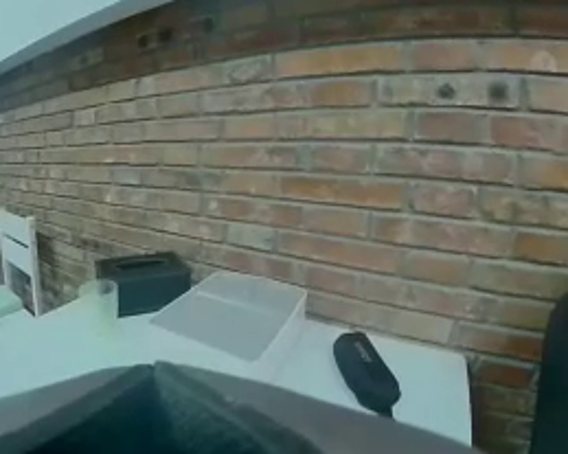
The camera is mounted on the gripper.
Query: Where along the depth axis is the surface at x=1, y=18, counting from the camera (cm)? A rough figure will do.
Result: 66 cm
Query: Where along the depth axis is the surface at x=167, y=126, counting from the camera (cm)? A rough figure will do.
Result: 72 cm
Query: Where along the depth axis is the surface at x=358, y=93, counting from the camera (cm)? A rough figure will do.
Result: 58 cm
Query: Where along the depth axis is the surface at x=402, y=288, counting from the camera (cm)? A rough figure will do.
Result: 64 cm
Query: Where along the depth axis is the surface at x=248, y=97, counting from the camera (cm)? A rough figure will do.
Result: 64 cm
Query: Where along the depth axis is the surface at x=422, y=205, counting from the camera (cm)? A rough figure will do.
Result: 59 cm
